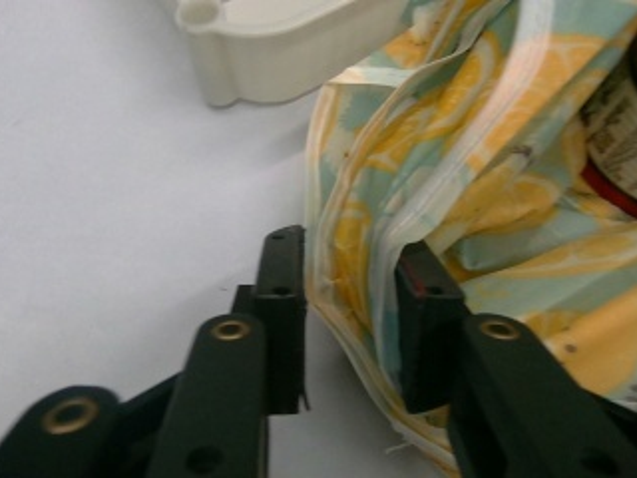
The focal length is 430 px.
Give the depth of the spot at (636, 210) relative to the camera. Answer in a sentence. It's 147 mm away.
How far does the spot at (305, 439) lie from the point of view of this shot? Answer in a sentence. The spot at (305, 439) sits about 122 mm away.
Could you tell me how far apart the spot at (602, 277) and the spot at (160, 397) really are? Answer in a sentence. I get 108 mm.
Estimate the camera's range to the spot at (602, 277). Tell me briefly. Roughly 112 mm.
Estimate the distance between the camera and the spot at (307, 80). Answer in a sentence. Its depth is about 166 mm.
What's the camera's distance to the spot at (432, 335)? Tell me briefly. 77 mm, roughly.
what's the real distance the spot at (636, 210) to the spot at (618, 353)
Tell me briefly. ~77 mm
